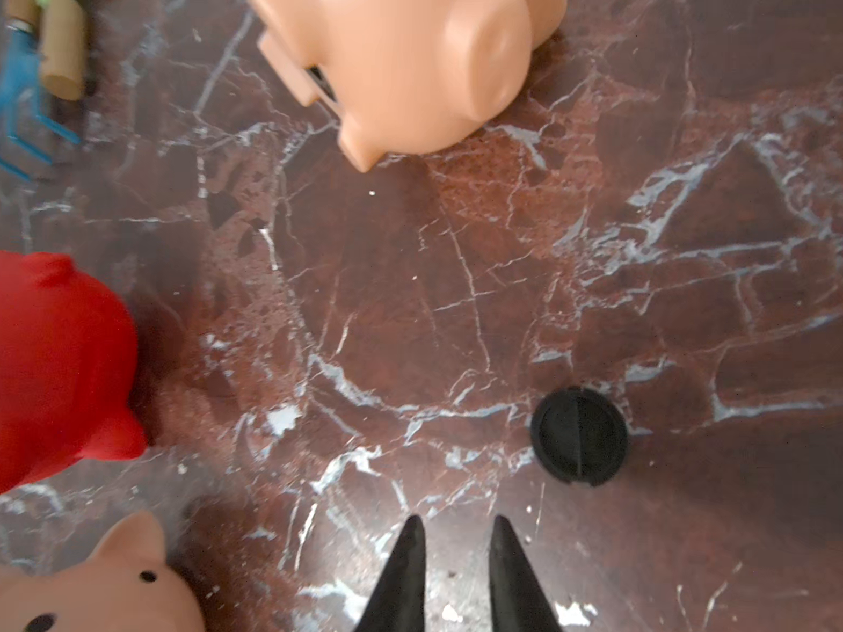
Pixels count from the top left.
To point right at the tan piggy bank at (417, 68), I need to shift 0.5 inches left and 4.1 inches up.
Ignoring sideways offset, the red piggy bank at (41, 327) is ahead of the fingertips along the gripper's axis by 3.5 inches.
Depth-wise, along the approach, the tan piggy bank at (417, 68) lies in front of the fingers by 2.7 inches.
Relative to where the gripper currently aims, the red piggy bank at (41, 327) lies 7.8 inches left and 0.4 inches up.
